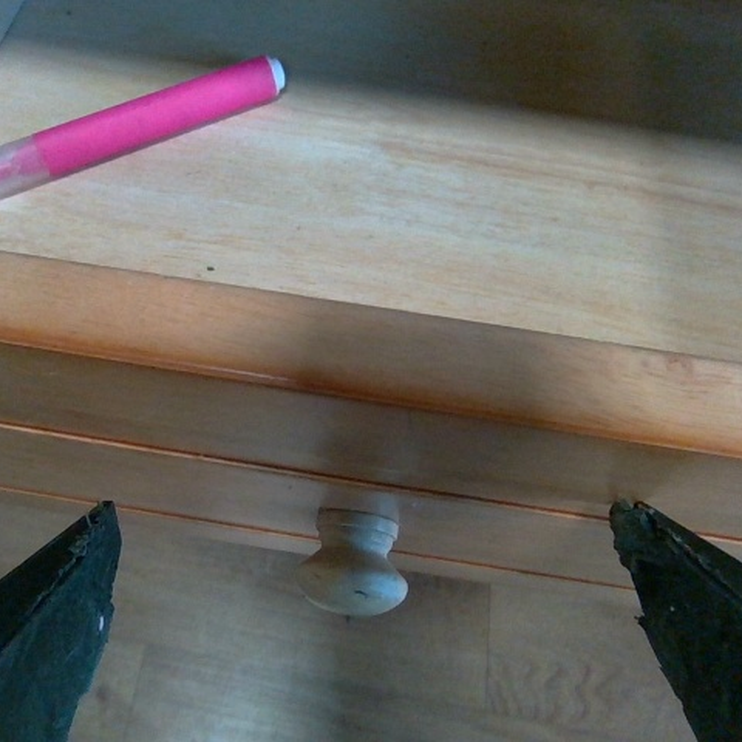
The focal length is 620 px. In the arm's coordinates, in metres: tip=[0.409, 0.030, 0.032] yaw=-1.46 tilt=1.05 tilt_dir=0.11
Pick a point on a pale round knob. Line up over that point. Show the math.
Pale round knob: pixel (348, 578)
Going straight down, the gripper lands at: (349, 548)
Gap right in the image ≈ -0.001 m
Gap up in the image ≈ -0.005 m
Image right, in the arm's axes = (cos(yaw), sin(yaw)) = (cos(-1.46), sin(-1.46)) = (0.111, -0.994)
Image up, in the arm's axes = (-sin(yaw), cos(yaw)) = (0.994, 0.111)
Move = gap right × image right + gap up × image up = -0.001 × (0.111, -0.994) + (-0.005) × (0.994, 0.111) = (-0.005, 0.000) m
Goal = tip + move = (0.409, 0.030) + (-0.005, 0.000) = (0.404, 0.030) m
Distance to move = √((-0.005)² + 0.000²) = 0.005 m
Lined up to begin with (within 0.02 m)? 0.005 < 0.02, so yes
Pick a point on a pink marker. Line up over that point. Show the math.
Pink marker: pixel (19, 166)
Going straight down, the gripper lands at: (349, 548)
Gap right in the image ≈ -0.104 m
Gap up in the image ≈ 0.129 m
Image right, in the arm's axes = (cos(yaw), sin(yaw)) = (cos(-1.46), sin(-1.46)) = (0.111, -0.994)
Image up, in the arm's axes = (-sin(yaw), cos(yaw)) = (0.994, 0.111)
Move = gap right × image right + gap up × image up = -0.104 × (0.111, -0.994) + 0.129 × (0.994, 0.111) = (0.117, 0.118) m
Goal = tip + move = (0.409, 0.030) + (0.117, 0.118) = (0.526, 0.148) m
Distance to move = √(0.117² + 0.118²) = 0.166 m
Lined up to begin with (within 0.02 m)? 0.166 ≥ 0.02, so no
